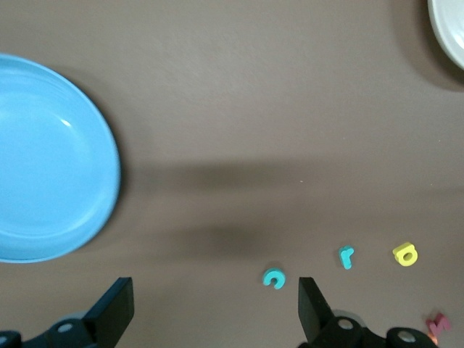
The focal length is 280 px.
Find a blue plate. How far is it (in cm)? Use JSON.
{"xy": [60, 170], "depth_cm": 28.7}
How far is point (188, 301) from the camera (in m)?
0.333
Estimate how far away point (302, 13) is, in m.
0.280
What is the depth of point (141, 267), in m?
0.320
